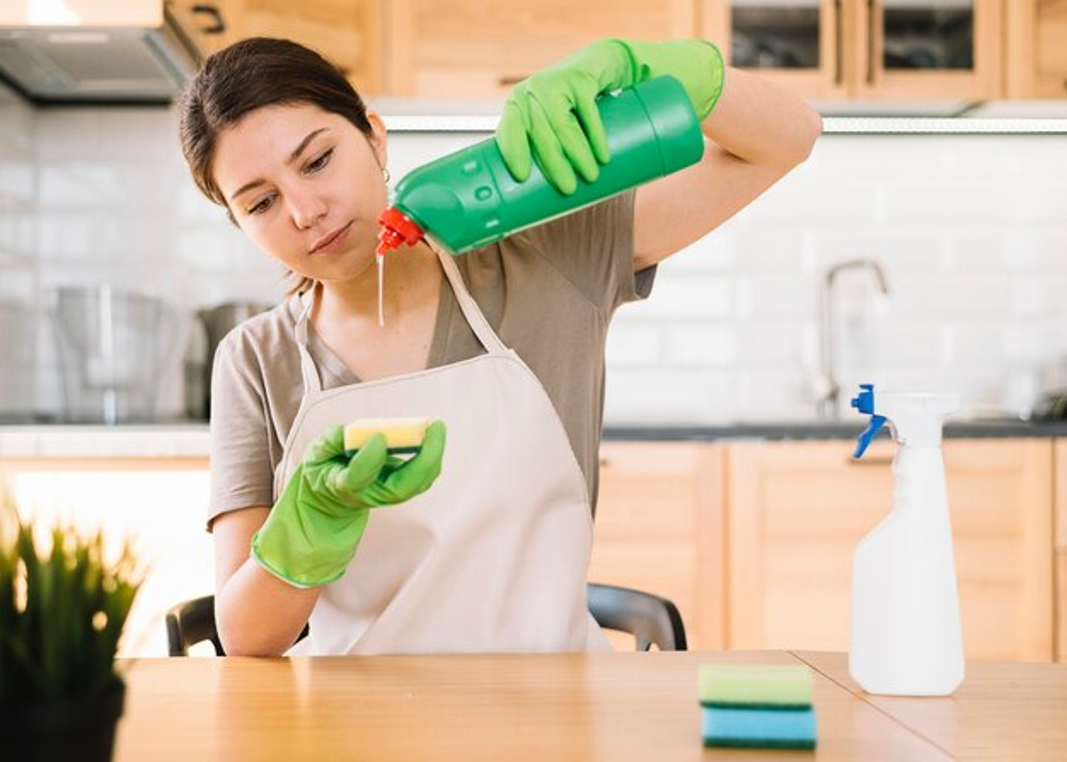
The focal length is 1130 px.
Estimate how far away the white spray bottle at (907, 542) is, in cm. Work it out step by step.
Edges: (907, 392), (905, 697)
Actual span ≈ 22.4 cm
Apparent span = √((907 − 905)² + (697 − 392)²) = 305 px
Depth = focal length × actual span ÷ apparent span = 1130 × 22.4 ÷ 305 = 83.0 cm
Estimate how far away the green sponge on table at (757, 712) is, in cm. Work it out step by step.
Edges: (700, 706), (814, 707)
Actual span ≈ 7.2 cm
Apparent span = √((814 − 700)² + (707 − 706)²) = 114 px
Depth = focal length × actual span ÷ apparent span = 1130 × 7.2 ÷ 114 = 71.4 cm
